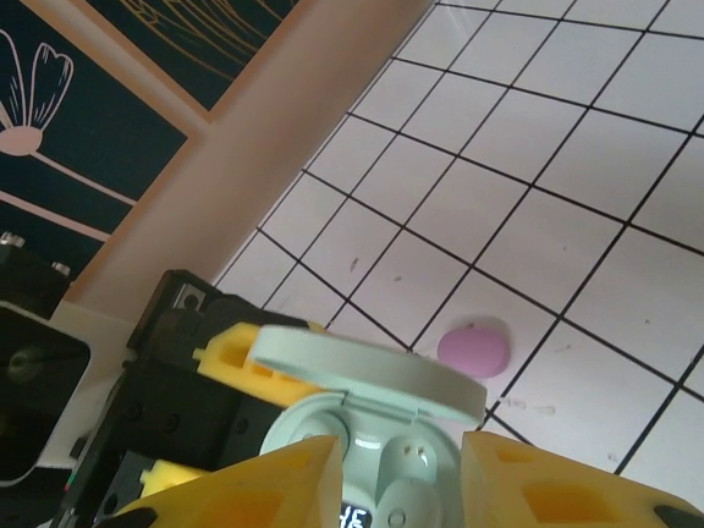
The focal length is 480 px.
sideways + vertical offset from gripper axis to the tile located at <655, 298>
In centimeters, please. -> right: 20.5, down: 10.9
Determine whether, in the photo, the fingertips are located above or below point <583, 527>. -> above
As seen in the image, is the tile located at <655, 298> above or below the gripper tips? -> above
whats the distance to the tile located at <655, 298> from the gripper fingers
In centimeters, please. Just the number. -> 35.1
